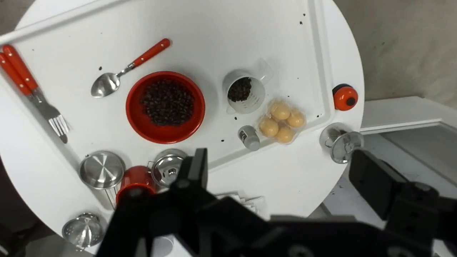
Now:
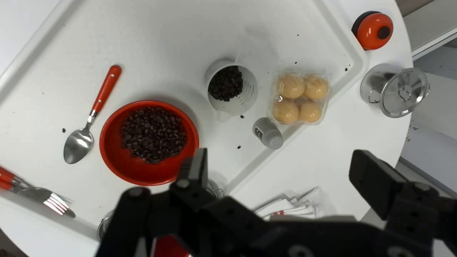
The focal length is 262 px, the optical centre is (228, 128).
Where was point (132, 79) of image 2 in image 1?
[174, 55]
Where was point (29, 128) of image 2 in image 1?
[75, 54]
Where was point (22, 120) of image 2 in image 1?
[74, 46]
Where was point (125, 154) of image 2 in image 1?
[139, 108]
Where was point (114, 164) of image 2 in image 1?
[129, 111]
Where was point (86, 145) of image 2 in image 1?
[113, 87]
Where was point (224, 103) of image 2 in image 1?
[231, 102]
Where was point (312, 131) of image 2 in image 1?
[278, 150]
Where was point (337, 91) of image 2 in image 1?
[308, 128]
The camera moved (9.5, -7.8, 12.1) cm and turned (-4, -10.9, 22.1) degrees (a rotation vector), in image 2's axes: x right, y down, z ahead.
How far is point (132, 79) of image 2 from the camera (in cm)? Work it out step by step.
Same point in image 1: (174, 55)
Lens distortion: small
With the camera's turn undone = (174, 55) rotated by (4, 10.9, -22.1) degrees = (196, 54)
Parallax in x = 196 − 132 = 64 px
Pixels from centre = 196 − 228 = -32 px
Depth = (focal length × move right − pixels from centre × move ahead) ÷ parallax = (262 × 9.5 − (-32) × 12.1) ÷ 64 = (2489 − (-387.2)) ÷ 64 = 2876.2 ÷ 64 = 44.9 cm
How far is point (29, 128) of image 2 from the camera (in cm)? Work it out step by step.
Same point in image 1: (75, 54)
Lens distortion: small
With the camera's turn undone = (75, 54) rotated by (4, 10.9, -22.1) degrees = (115, 92)
Parallax in x = 115 − 29 = 86 px
Pixels from centre = 115 − 228 = -113 px
Depth = (focal length × move right − pixels from centre × move ahead) ÷ parallax = (262 × 9.5 − (-113) × 12.1) ÷ 86 = (2489 − (-1367.3)) ÷ 86 = 3856.3 ÷ 86 = 44.8 cm
